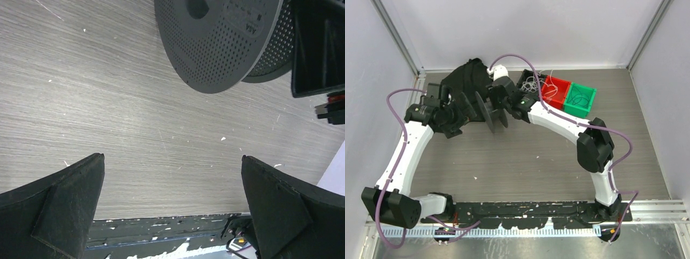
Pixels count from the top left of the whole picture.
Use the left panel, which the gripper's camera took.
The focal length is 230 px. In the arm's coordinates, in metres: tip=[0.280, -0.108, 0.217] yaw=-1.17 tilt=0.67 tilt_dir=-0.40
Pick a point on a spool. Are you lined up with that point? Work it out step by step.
Spool: at (217, 43)
Going straight down, the gripper lands at: (98, 88)
Error right in the picture: about 0.081 m
Error up in the picture: about 0.062 m
Picture right, in the arm's axes = (cos(yaw), sin(yaw)) = (cos(-1.17), sin(-1.17)) = (0.390, -0.921)
Picture up, in the arm's axes = (-sin(yaw), cos(yaw)) = (0.921, 0.390)
Move = error right * picture right + error up * picture up = 0.081 * (0.390, -0.921) + 0.062 * (0.921, 0.390) = (0.089, -0.050) m
Goal = tip + move = (0.280, -0.108) + (0.089, -0.050) = (0.369, -0.158) m
Length of the move = sqrt(0.089^2 + (-0.050)^2) = 0.102 m
Lined up (within 0.02 m)? 0.102 >= 0.02, so no
